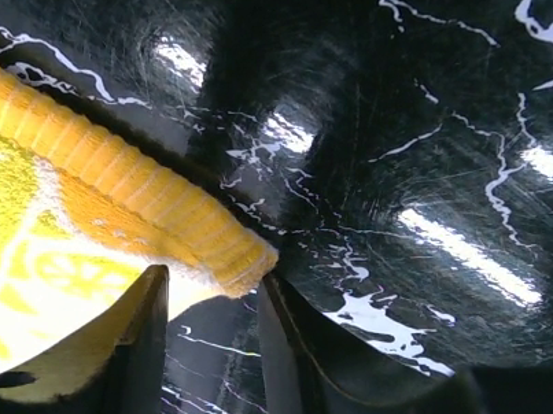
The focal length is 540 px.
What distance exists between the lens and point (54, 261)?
0.161m

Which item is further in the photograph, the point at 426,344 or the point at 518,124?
the point at 426,344

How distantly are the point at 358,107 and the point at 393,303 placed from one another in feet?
0.224

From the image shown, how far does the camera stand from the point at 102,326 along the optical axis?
0.096 m

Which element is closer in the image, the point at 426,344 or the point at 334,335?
the point at 334,335

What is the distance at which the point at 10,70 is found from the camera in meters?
0.107

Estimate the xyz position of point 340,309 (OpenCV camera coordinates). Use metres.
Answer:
(0.018, 0.029, 0.156)

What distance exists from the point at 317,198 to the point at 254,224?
0.065 ft

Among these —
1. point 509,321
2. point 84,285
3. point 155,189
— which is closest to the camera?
point 155,189

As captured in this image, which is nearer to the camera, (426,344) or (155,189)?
(155,189)

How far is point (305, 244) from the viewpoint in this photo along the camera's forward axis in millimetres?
135

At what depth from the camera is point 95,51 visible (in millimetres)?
99

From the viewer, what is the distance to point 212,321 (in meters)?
0.181

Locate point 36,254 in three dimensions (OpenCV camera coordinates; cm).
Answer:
(-7.5, 1.5, 16.0)

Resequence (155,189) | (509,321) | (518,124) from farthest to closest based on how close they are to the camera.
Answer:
(509,321)
(155,189)
(518,124)

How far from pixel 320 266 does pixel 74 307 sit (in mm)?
96

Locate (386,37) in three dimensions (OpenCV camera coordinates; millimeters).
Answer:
(17, -27, 87)

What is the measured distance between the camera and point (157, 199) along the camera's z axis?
0.124 metres

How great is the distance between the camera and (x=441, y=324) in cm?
15.2

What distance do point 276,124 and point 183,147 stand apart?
0.023m

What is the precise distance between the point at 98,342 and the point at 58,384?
20 millimetres

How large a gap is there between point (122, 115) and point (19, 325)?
141 millimetres

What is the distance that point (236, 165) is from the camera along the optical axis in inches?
4.59
